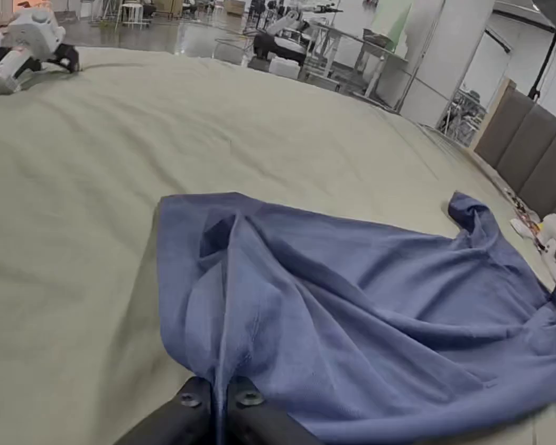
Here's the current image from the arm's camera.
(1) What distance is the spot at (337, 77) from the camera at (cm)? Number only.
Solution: 436.1
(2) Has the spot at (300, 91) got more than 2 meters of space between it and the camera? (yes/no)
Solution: no
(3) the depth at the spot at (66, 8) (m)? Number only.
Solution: 4.252
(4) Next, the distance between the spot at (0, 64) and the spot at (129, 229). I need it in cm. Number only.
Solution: 53.7
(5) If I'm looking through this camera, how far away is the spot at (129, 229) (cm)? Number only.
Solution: 24.1
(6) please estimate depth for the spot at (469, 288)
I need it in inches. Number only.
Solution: 12.1
